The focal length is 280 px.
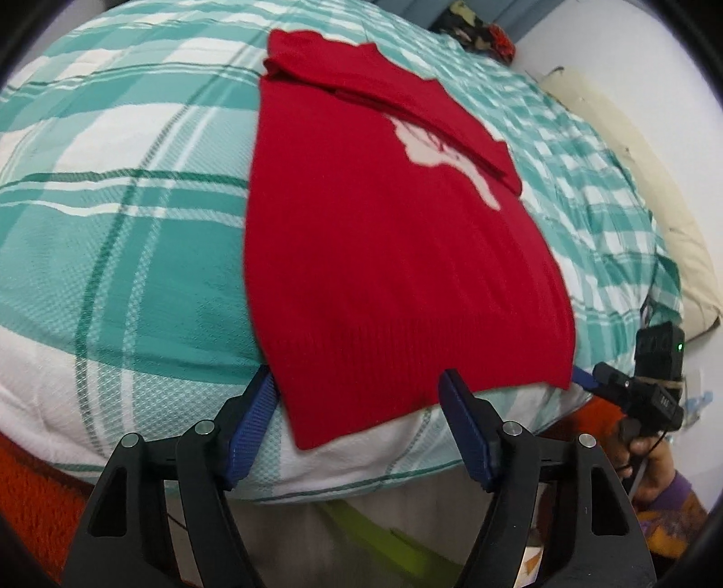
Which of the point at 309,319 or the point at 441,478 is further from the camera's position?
the point at 441,478

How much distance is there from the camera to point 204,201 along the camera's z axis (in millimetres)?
110

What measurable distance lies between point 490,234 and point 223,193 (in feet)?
0.631

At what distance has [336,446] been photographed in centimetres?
11.9

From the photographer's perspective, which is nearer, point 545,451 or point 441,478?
point 545,451

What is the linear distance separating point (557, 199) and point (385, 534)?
29.52 inches

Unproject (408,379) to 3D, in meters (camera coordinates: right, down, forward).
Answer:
(0.025, 0.039, 0.131)

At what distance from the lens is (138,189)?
0.096m

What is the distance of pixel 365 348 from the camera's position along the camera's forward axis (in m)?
0.122

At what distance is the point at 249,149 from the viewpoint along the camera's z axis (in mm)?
134

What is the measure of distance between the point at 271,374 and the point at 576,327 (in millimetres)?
355

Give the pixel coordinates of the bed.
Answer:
(113, 235)

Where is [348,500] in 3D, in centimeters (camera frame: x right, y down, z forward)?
(-2.2, 45.2, 51.0)

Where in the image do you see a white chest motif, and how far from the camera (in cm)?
(429,154), 21.5 cm

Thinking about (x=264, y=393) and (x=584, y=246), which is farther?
(x=584, y=246)

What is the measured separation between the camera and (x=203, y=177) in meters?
0.114

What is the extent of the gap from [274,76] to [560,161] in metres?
0.935

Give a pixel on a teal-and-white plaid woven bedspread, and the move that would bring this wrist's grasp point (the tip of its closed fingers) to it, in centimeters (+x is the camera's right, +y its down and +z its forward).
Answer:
[136,235], offset (-9.5, -6.2, -4.1)

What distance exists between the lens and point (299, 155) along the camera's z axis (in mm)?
142

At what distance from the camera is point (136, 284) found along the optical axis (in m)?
0.085
